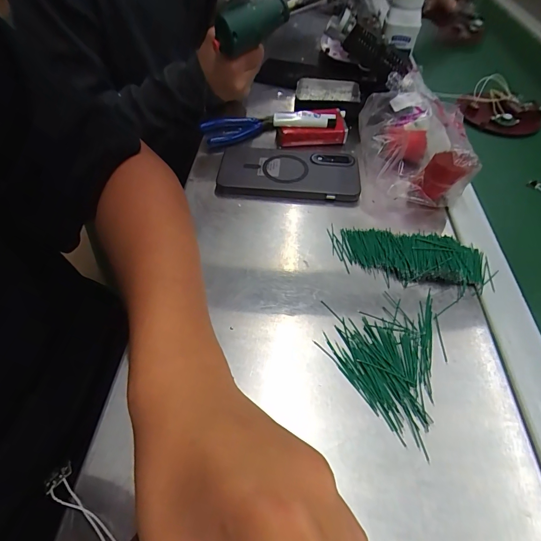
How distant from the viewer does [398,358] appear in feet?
0.89

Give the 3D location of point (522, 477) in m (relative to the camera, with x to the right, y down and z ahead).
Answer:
(0.164, 0.134, 0.225)

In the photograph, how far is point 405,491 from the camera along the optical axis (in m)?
0.22

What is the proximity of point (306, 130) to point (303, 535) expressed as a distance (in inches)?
16.72

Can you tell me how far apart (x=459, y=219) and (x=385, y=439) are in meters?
0.27

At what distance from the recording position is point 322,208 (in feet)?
1.28

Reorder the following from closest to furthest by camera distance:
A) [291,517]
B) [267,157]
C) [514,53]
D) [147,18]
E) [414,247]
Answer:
1. [291,517]
2. [414,247]
3. [267,157]
4. [147,18]
5. [514,53]

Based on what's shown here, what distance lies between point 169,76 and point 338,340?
1.471 ft

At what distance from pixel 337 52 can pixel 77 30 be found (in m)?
0.41

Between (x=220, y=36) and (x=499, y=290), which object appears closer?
(x=499, y=290)

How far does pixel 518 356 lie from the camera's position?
0.907ft

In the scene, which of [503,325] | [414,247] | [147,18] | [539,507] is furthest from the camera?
[147,18]

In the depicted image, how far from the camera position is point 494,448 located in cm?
23.5

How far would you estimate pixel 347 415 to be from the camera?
24.6 cm

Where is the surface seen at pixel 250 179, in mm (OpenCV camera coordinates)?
(-23, -104, 396)

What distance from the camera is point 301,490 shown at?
132 millimetres

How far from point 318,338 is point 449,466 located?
0.12 metres

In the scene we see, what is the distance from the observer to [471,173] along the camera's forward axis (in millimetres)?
358

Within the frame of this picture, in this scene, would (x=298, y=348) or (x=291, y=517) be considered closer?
(x=291, y=517)

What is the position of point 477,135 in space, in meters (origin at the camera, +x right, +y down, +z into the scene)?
(0.297, -0.193, 0.497)

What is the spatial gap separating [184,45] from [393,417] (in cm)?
68.6

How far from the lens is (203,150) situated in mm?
461

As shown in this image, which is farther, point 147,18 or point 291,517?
point 147,18
